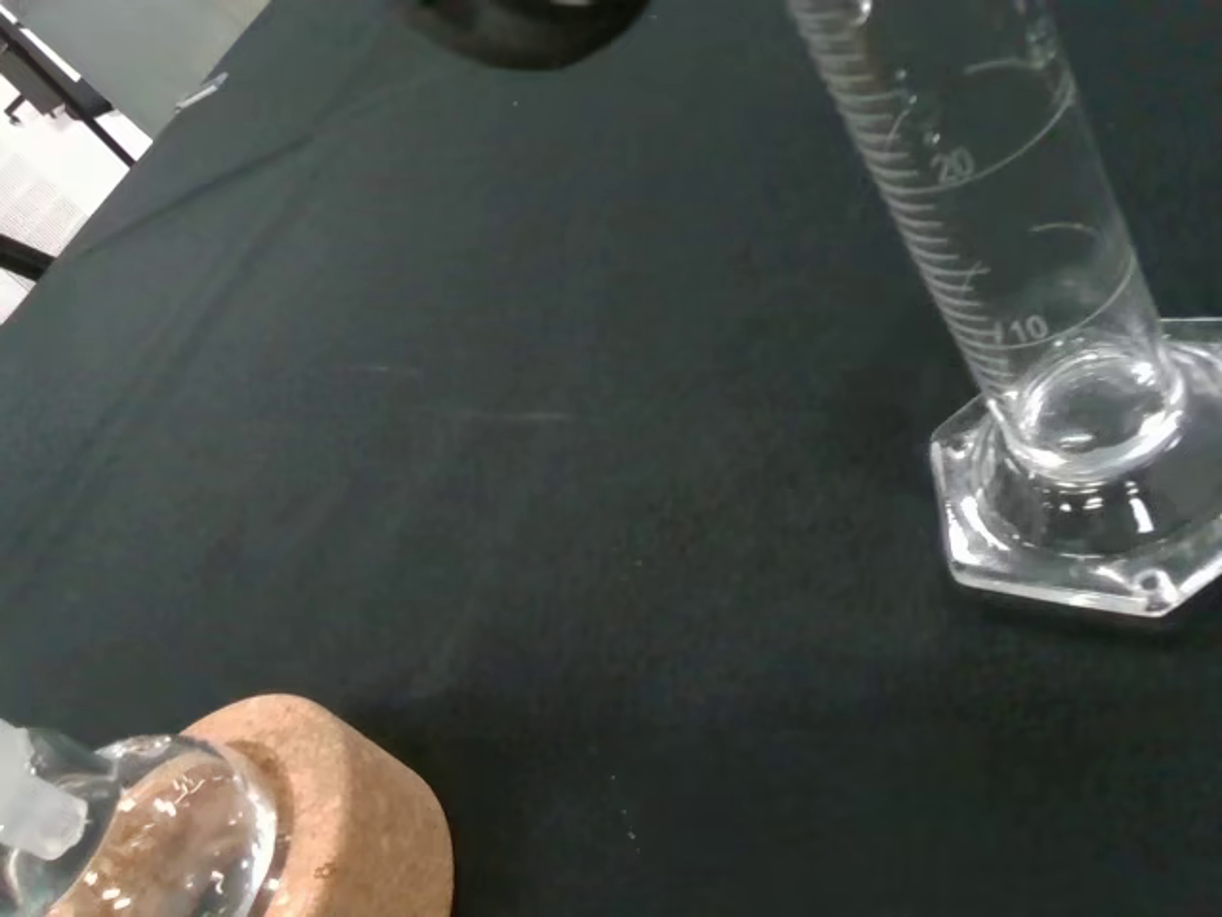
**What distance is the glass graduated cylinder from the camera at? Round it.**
Looks like 14 cm.

